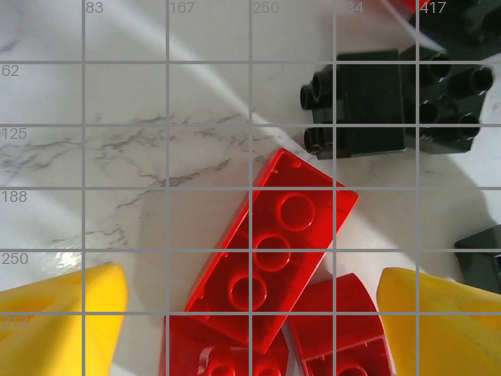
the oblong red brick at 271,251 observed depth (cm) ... 11
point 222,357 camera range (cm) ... 11
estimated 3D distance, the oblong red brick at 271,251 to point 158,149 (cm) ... 6
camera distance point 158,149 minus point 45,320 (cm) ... 6
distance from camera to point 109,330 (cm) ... 9
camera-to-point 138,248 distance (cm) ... 12
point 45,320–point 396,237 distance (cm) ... 12
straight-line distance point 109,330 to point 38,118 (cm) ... 8
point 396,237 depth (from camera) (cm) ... 13
